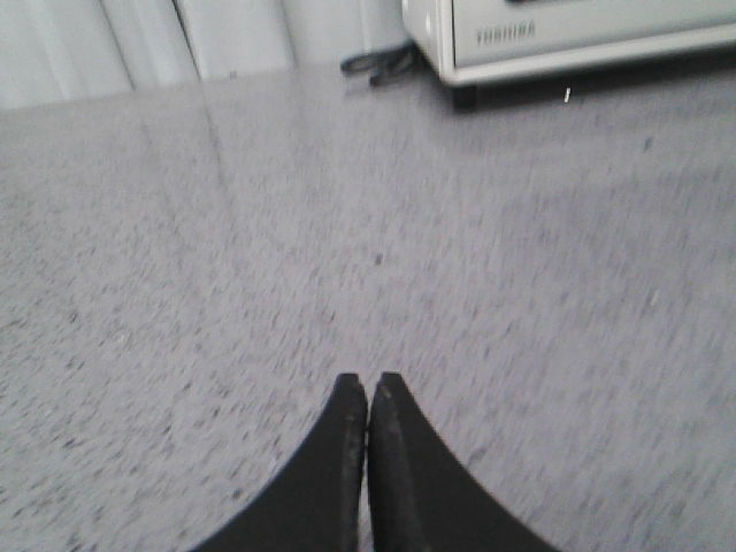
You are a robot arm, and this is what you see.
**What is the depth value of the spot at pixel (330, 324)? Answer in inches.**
9.1 in

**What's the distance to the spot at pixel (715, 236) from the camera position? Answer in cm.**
24.9 cm

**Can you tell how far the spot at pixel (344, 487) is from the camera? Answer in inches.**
2.9 in

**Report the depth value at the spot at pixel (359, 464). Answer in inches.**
3.1 in

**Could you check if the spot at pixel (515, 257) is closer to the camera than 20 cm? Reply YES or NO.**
NO

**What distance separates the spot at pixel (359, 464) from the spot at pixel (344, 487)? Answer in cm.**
0.7 cm

